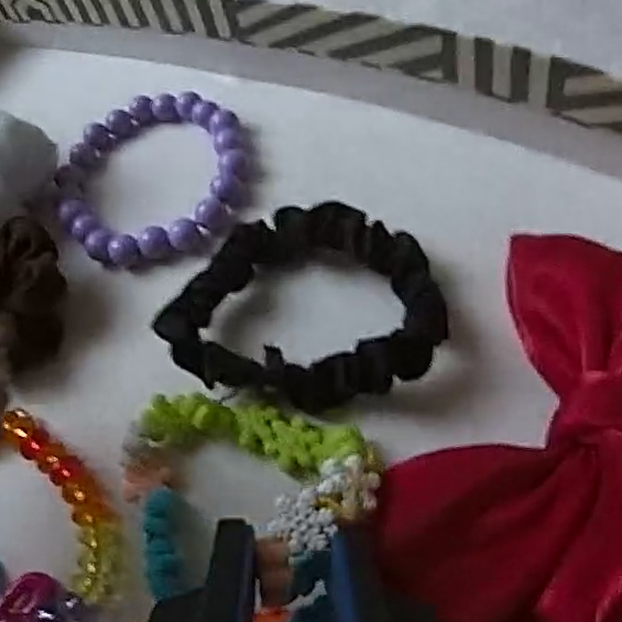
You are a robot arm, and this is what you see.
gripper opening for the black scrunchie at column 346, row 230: 6 centimetres
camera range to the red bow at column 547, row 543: 11 centimetres
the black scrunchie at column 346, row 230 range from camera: 17 centimetres
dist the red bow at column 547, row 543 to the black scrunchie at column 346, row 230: 9 centimetres
